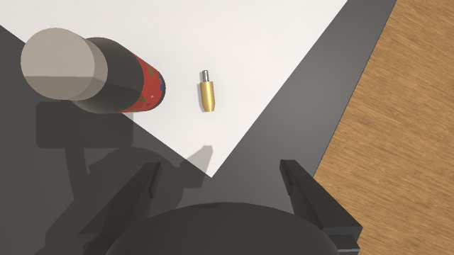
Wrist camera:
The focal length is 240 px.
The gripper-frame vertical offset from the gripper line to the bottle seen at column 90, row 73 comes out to 52 mm up.
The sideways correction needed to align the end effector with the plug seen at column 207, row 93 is 12 mm to the left.
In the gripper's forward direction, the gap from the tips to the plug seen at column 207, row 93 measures 101 mm.
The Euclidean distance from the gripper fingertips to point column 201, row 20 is 154 mm.
